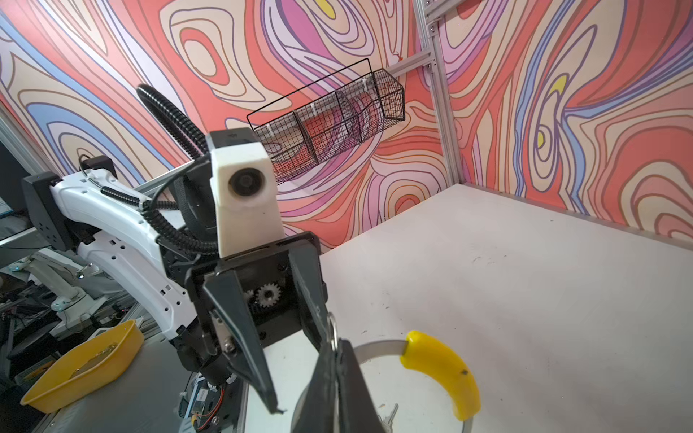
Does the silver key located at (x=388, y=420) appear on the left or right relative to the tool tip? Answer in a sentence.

To line up with the silver key located at (x=388, y=420), the gripper must shift right.

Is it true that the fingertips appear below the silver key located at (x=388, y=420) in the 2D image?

No.

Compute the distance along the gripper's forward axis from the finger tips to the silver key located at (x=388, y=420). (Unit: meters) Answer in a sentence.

The axial distance from the jaws to the silver key located at (x=388, y=420) is 0.107 m.

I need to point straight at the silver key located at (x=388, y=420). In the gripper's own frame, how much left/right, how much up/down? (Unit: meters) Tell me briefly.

Go 0.076 m to the right and 0.279 m down.

